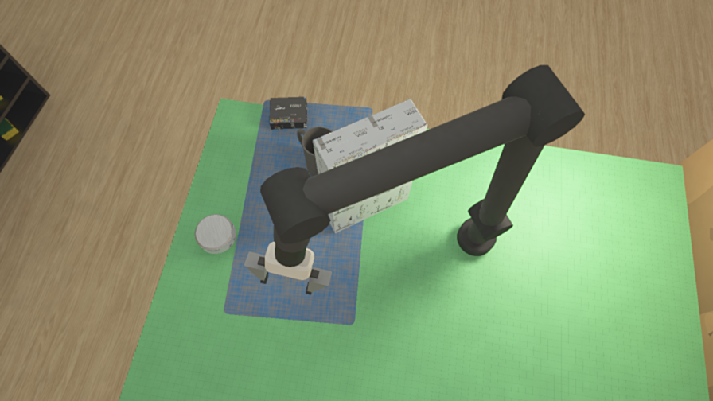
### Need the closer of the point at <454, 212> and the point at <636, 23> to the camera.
point at <454, 212>

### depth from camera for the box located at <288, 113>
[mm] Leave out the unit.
1168

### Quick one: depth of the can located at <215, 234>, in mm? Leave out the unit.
1037

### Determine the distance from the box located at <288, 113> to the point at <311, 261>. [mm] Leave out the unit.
594

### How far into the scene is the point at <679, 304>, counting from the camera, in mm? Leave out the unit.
1018

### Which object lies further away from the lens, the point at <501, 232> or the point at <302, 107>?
point at <302, 107>

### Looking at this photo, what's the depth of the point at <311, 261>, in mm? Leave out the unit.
666

